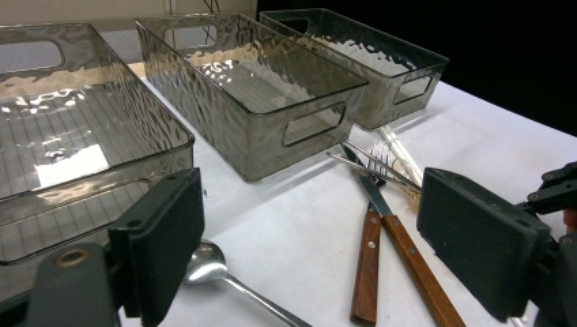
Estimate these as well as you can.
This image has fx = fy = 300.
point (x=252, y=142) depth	25.0 centimeters
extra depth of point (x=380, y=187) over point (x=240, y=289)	11.0 centimeters
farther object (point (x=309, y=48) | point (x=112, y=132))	point (x=309, y=48)
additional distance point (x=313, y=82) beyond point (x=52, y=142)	9.4 centimeters
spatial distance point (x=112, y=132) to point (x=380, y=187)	28.3 centimeters
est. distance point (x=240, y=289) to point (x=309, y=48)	32.9 centimeters
